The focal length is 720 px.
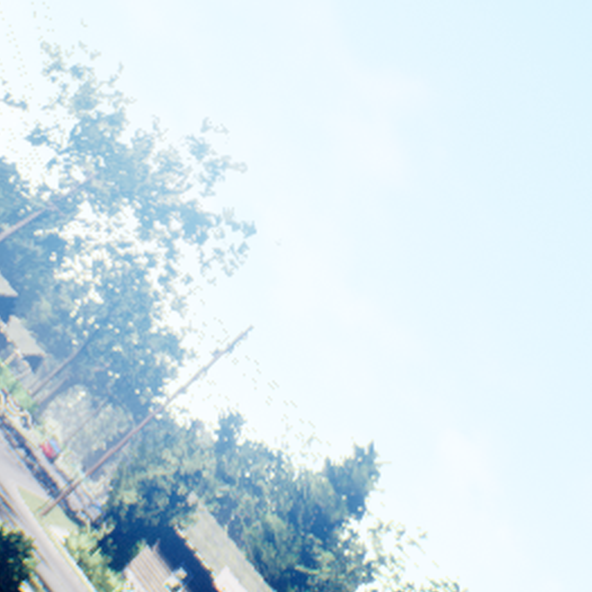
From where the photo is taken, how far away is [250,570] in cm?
4991

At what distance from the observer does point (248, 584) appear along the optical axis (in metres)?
47.7

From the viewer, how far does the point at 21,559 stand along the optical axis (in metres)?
15.5

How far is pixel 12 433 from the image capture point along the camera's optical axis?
53.3m

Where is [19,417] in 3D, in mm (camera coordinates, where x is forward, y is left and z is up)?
(72490, 27199, -10975)

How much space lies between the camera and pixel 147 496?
110 ft

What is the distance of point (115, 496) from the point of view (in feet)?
108

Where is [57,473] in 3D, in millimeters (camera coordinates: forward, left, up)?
(74218, 23637, -16403)

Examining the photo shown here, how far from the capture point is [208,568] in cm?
4560

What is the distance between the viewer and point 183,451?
3416cm

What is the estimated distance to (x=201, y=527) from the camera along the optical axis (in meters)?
47.8
